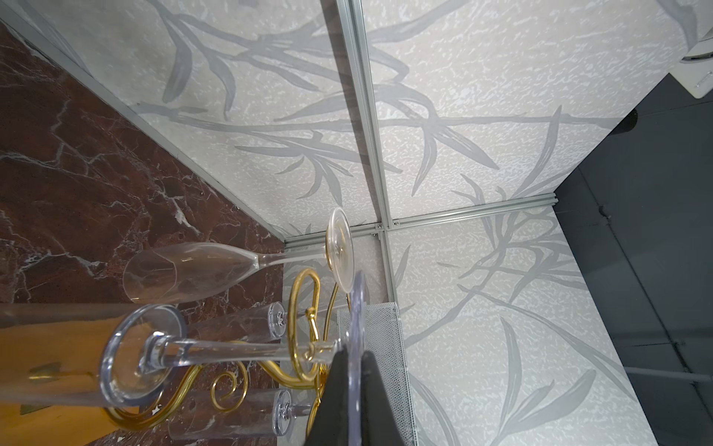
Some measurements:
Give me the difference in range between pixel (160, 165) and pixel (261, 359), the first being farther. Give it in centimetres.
Estimated 31.5 centimetres.
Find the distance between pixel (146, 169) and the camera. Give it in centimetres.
42.2 centimetres.
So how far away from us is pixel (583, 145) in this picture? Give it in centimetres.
Roughly 63.4 centimetres from the viewpoint.
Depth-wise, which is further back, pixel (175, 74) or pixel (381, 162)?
It's pixel (381, 162).
